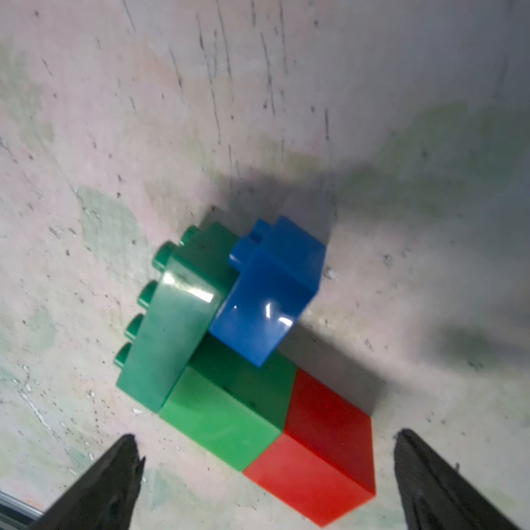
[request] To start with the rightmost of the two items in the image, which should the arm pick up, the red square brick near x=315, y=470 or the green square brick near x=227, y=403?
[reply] the red square brick
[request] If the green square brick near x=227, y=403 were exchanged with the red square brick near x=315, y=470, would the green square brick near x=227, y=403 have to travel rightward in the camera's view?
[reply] yes
